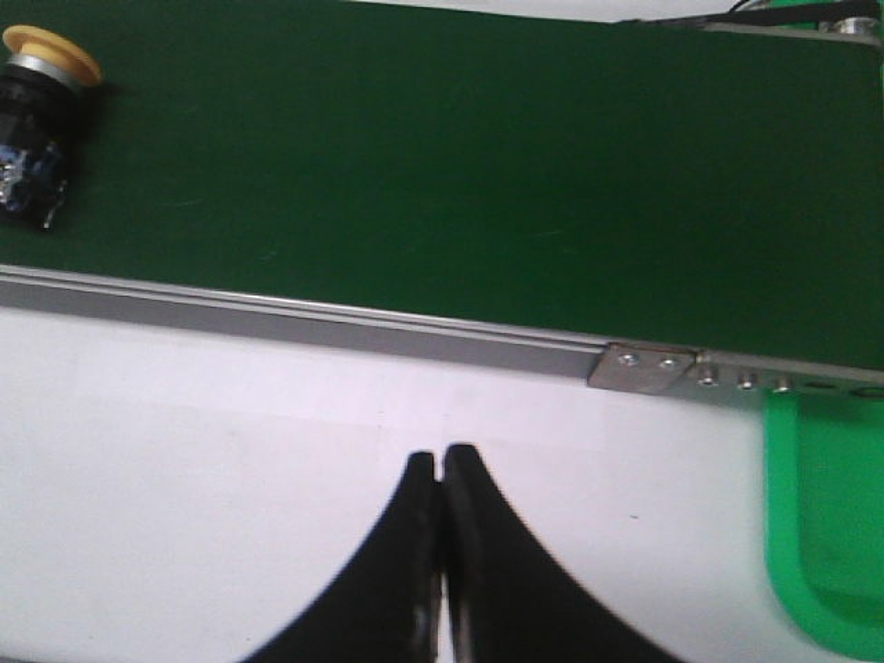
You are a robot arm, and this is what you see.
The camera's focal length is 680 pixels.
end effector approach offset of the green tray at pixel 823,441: 0.179 meters
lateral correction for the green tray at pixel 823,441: Right
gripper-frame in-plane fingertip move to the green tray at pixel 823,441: Right: 0.174 meters, then down: 0.094 meters
